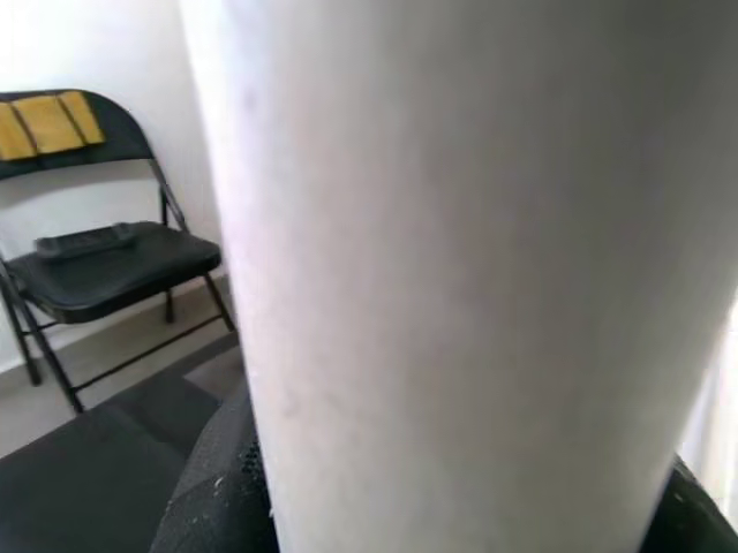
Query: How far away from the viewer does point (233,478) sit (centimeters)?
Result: ~6.1 cm
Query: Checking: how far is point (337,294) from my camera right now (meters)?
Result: ~0.049 m
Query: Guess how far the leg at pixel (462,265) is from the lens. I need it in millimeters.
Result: ~47 mm
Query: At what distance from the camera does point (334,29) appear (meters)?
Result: ~0.040 m
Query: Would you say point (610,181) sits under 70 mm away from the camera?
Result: Yes
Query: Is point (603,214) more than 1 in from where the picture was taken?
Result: Yes
